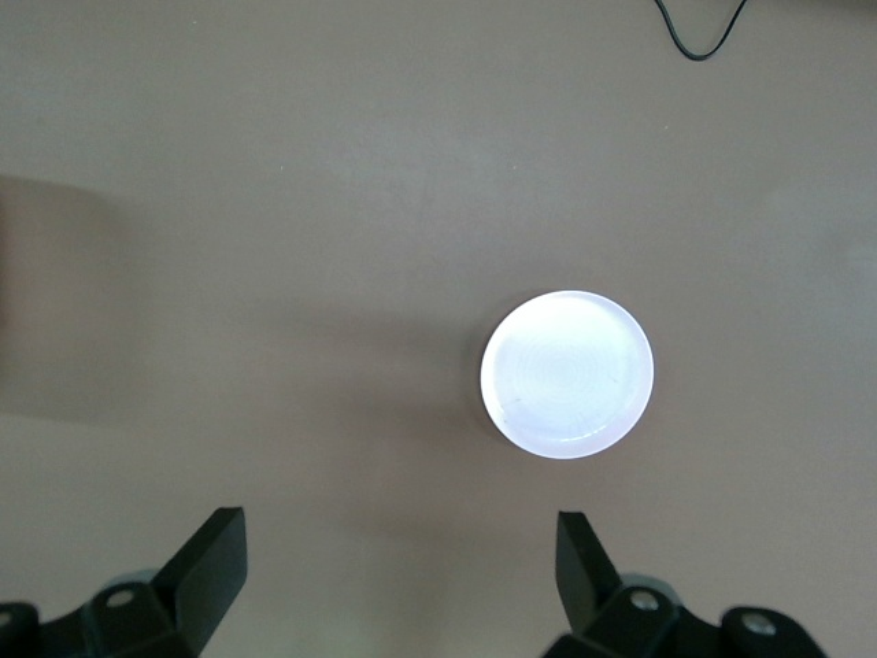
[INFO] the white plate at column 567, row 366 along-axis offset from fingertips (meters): 0.41
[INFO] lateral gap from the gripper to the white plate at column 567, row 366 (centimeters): 15 to the right
